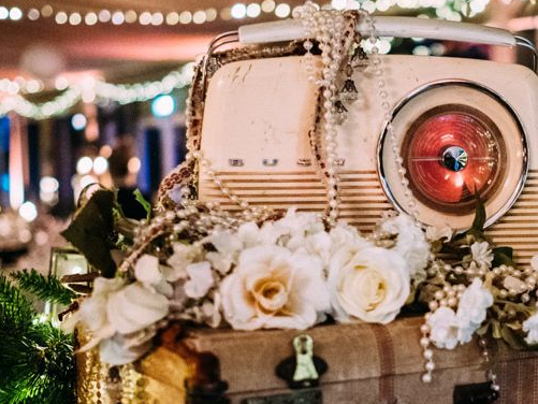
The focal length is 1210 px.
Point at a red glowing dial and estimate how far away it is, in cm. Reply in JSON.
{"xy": [452, 158], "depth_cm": 120.2}
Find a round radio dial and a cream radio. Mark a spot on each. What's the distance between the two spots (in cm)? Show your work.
Round radio dial: at (453, 154), depth ≈ 120.2 cm
Cream radio: at (386, 124), depth ≈ 117.3 cm
Offset across the image ≈ 7.4 cm
Depth offset = 120.2 − 117.3 = 2.9 cm
Total distance = √(offset across the image² + depth offset²) = √(7.4² + 2.9²) = 7.9 cm
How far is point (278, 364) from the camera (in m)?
0.94
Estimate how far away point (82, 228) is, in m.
1.02
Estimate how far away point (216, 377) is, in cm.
91.7
